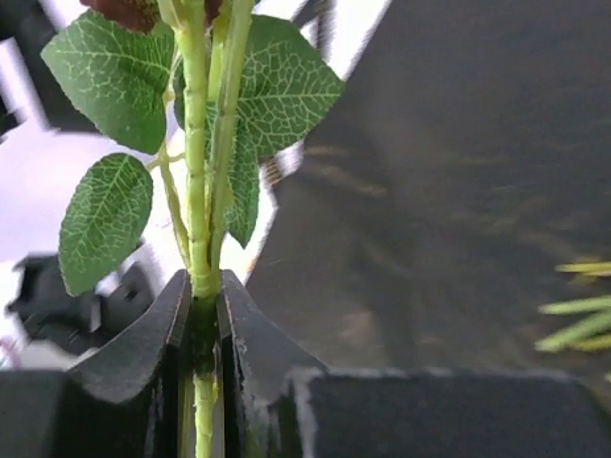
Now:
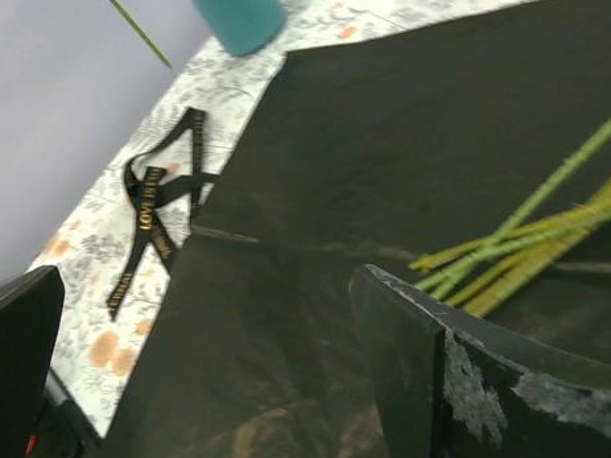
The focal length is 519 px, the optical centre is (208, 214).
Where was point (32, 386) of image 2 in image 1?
on the gripper
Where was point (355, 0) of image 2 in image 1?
out of view
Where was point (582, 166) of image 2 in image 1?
out of view
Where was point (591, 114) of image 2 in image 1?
out of view
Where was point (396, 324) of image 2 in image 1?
on the gripper
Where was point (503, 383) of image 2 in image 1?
on the gripper
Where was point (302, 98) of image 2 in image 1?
out of view
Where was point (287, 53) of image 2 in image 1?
out of view
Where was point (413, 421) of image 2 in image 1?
on the gripper
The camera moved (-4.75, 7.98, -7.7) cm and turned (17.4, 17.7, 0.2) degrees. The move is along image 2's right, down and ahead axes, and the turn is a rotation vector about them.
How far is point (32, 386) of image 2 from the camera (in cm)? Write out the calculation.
Same point in image 1: it moves with the camera, so can't triangulate
Estimated depth ≈ 12.6 cm
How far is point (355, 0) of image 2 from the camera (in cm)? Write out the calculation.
Same point in image 1: out of view, so can't triangulate
Estimated depth ≈ 63.1 cm
